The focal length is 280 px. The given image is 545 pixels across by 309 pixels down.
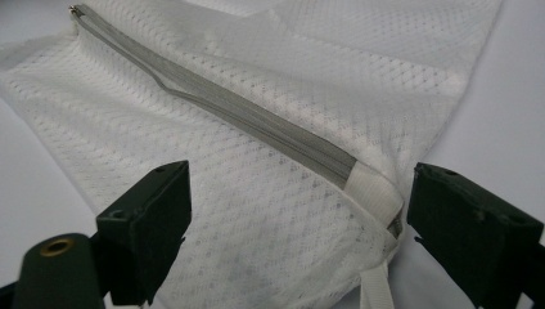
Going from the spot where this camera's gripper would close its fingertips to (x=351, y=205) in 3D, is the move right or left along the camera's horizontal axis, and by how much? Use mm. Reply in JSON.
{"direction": "right", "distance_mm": 25}

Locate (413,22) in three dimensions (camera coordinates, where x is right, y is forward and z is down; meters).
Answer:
(0.107, 0.210, -0.100)

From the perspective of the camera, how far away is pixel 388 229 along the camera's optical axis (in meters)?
0.11

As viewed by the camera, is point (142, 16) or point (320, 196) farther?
point (142, 16)

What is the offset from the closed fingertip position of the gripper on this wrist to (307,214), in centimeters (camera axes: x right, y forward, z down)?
(0.7, 1.0, 2.0)

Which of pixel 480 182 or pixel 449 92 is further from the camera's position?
pixel 449 92

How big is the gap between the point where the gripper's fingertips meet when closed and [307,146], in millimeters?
22

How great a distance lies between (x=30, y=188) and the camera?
0.14 m

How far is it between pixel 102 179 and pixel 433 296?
156 millimetres

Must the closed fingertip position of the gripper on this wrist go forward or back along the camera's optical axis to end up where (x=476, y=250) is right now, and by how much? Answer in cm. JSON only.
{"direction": "back", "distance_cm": 4.9}

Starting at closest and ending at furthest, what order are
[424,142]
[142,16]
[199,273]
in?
1. [199,273]
2. [424,142]
3. [142,16]

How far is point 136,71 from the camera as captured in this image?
0.600ft

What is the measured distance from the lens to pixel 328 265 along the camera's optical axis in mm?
108

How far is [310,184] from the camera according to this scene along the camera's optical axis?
0.427ft

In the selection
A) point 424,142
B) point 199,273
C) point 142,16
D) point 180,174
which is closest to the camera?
point 180,174

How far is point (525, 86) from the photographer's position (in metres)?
0.16

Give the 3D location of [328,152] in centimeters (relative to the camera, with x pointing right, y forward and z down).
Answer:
(2.5, 12.5, -0.1)

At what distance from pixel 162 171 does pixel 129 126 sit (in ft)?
0.29

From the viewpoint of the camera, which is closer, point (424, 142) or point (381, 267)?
point (381, 267)

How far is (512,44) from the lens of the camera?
0.19 m

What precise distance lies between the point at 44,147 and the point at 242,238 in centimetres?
13.4

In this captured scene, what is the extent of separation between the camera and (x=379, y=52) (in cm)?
19.1

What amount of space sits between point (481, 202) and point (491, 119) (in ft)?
0.38

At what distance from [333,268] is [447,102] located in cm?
11.5

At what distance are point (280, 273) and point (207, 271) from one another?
0.03 m

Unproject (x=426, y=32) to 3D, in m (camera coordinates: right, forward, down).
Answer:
(0.113, 0.203, -0.089)

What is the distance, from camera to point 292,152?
0.451 feet
